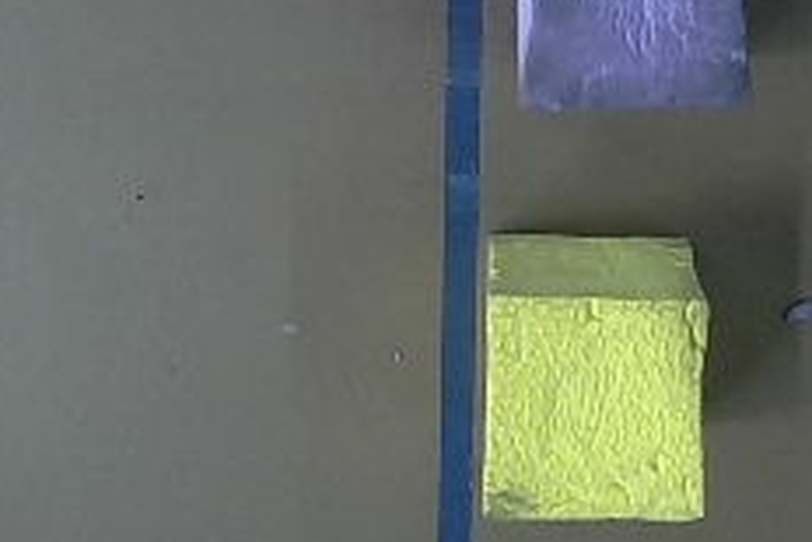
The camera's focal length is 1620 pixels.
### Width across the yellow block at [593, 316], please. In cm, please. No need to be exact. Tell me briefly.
About 5 centimeters, judging by the image.

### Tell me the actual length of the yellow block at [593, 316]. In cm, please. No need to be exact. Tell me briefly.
Best guess, 8 centimeters.

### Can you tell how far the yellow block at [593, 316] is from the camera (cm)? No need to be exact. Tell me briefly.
I'd say 41 centimeters.

